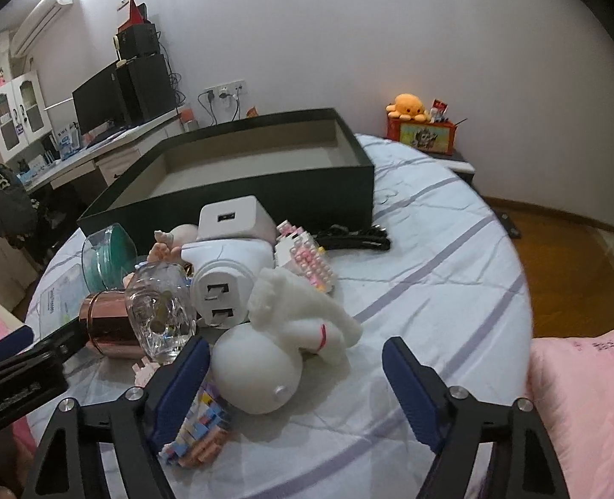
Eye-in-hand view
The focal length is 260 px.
What's the camera's distance to the spot at (73, 310)?
Answer: 172 millimeters.
What's the camera's distance to the spot at (152, 80)?
Answer: 981 millimeters.
What's the camera's distance to the spot at (496, 123)?
Answer: 1131 millimeters.
What's the camera's distance to the spot at (510, 221)?
Answer: 1321 millimeters.
